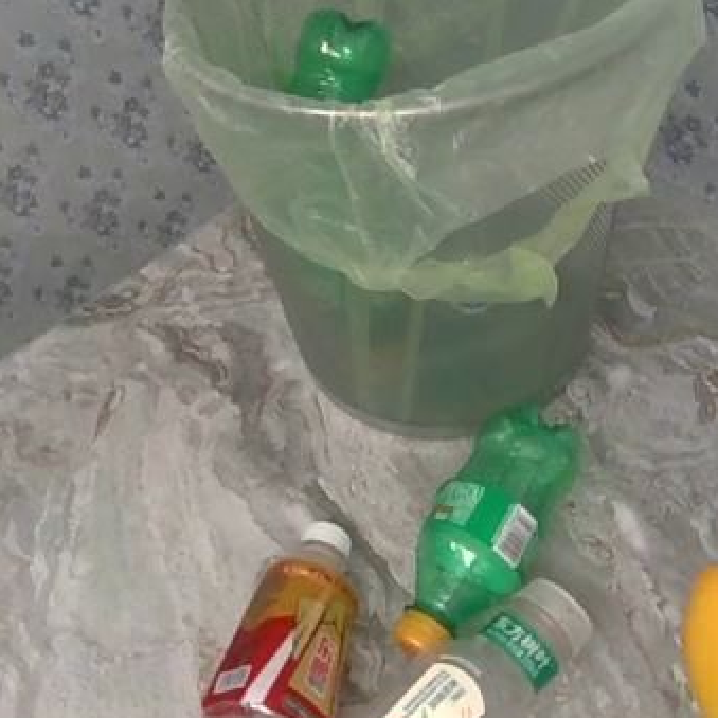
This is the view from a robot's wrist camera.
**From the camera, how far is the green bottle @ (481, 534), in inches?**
From the viewpoint of this photo, the green bottle @ (481, 534) is 17.5 in away.

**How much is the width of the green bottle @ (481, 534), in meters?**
The real-world width of the green bottle @ (481, 534) is close to 0.059 m.

